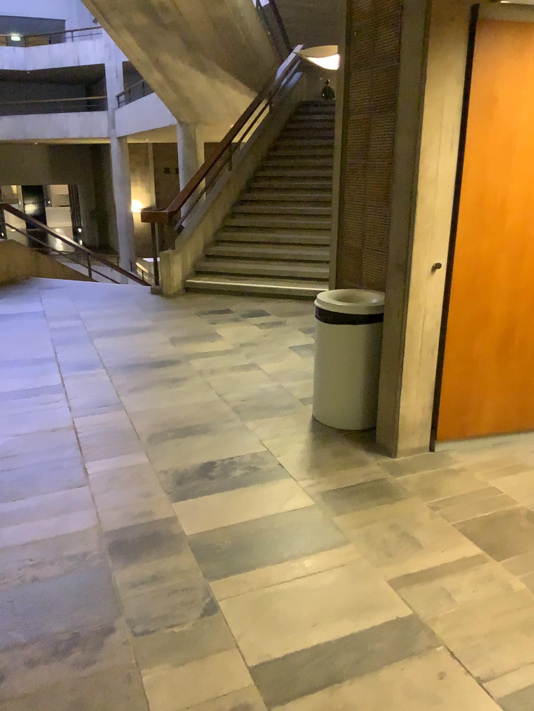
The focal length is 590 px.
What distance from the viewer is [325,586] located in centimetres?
211

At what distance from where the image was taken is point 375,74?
11.1ft

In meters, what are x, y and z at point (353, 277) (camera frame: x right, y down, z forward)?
(0.56, -0.45, 3.79)

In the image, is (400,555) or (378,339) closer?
(400,555)

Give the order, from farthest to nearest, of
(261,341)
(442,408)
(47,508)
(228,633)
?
(261,341) > (442,408) > (47,508) > (228,633)

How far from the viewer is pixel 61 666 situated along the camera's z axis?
1.76m

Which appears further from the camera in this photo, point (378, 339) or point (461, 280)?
point (378, 339)

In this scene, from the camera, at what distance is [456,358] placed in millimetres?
2988

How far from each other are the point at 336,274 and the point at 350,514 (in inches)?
70.1

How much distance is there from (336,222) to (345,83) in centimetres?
82

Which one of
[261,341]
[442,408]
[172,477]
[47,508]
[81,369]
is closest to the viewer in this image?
[47,508]

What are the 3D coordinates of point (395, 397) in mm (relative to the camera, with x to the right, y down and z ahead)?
(644, 247, 2943)

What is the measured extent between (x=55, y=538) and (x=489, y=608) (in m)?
1.65

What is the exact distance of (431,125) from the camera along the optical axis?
2625 mm

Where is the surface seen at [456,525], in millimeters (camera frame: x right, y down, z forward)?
(798, 745, 2475)

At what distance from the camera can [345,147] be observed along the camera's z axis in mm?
3631

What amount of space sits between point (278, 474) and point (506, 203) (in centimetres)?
168

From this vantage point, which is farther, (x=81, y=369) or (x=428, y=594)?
(x=81, y=369)

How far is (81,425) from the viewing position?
339 cm

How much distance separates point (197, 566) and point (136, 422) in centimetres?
138

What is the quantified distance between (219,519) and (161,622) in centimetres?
62

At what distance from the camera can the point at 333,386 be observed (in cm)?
328

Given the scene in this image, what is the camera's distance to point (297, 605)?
2010 millimetres
